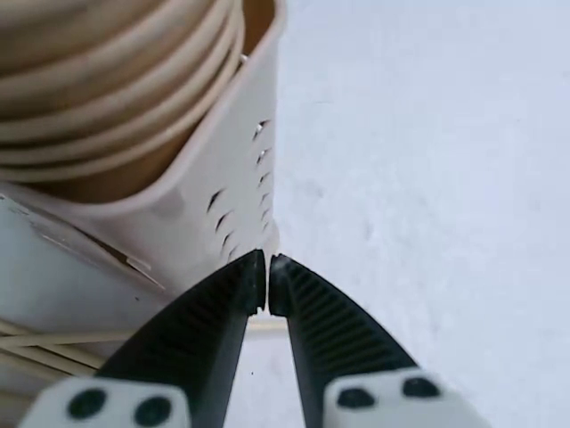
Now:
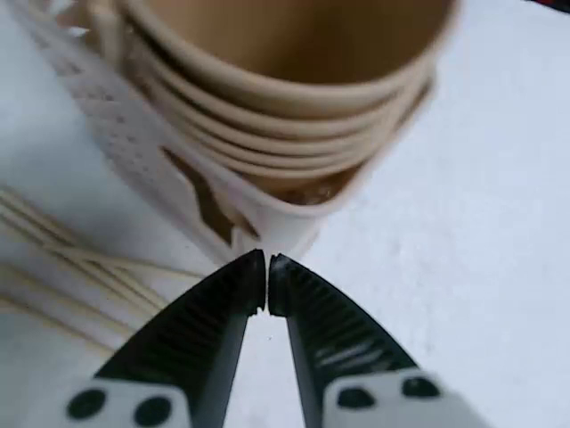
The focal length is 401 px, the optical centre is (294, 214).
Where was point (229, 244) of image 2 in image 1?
[153, 282]
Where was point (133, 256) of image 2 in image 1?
[76, 327]
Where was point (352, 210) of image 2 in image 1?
[306, 205]
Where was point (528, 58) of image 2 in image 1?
out of view
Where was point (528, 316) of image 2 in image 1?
[533, 261]
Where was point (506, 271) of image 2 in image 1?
[492, 219]
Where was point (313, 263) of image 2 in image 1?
hidden
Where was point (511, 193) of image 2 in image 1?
[473, 135]
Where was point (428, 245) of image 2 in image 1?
[399, 217]
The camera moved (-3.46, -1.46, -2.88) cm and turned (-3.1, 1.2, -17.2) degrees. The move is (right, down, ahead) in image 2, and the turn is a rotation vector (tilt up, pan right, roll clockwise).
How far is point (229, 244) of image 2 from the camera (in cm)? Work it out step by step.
Match in image 1: (153, 282)
Lens distortion: small
Corrected for the turn = (153, 282) rotated by (3.1, -1.2, 17.2) degrees = (134, 215)
Disparity in x = 134 - 229 = -95 px
Pixels from centre = 134 - 294 = -160 px
Depth = (focal length * move right - pixels from centre * move ahead) / disparity = (401 * (-3.46) - (-160) * (-2.88)) / (-95) = (-1387.46 - 460.8) / (-95) = -1848.26 / (-95) = 19.5 cm
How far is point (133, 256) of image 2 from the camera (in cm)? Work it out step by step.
Match in image 1: (76, 327)
Lens distortion: small
Corrected for the turn = (76, 327) rotated by (3.1, -1.2, 17.2) degrees = (47, 235)
Disparity in x = 47 - 133 = -86 px
Pixels from centre = 47 - 294 = -247 px
Depth = (focal length * move right - pixels from centre * move ahead) / disparity = (401 * (-3.46) - (-247) * (-2.88)) / (-86) = (-1387.46 - 711.36) / (-86) = -2098.82 / (-86) = 24.4 cm
